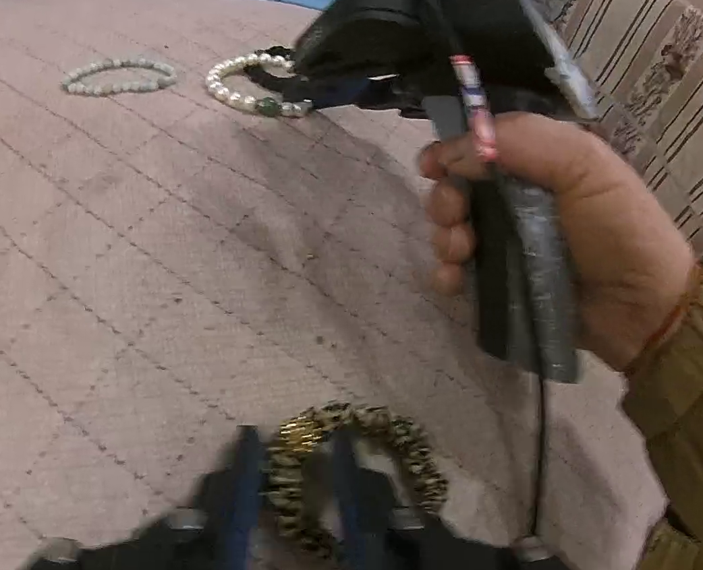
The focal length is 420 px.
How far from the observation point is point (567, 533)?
0.151m

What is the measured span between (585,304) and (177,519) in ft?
0.483

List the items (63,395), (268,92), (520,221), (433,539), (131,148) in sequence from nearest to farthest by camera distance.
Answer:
(433,539)
(63,395)
(520,221)
(131,148)
(268,92)

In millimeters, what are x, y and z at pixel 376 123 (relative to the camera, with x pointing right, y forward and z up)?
(20, 281, 116)

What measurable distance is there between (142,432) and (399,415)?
0.086 meters

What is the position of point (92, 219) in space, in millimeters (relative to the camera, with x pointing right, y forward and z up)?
(-105, 145, 30)

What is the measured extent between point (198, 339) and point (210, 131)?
12.8 centimetres

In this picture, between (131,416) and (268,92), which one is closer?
(131,416)

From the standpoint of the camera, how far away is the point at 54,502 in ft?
0.272

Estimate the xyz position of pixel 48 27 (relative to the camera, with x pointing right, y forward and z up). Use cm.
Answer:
(-22.9, 21.9, 22.2)

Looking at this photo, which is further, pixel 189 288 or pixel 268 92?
pixel 268 92

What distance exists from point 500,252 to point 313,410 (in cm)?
8.4

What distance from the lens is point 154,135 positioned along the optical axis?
0.188 metres

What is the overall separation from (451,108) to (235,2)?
32.9 centimetres

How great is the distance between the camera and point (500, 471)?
0.506ft

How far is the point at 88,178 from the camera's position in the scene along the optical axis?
15.6 cm

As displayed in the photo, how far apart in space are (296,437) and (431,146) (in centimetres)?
12.2

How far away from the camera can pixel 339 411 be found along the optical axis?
12.9cm

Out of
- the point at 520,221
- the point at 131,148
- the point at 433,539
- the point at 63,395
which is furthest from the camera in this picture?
the point at 131,148

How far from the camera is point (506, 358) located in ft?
0.451

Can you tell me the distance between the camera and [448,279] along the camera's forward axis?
0.155 metres

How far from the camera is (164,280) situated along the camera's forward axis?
14.4cm

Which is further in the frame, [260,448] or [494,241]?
[494,241]
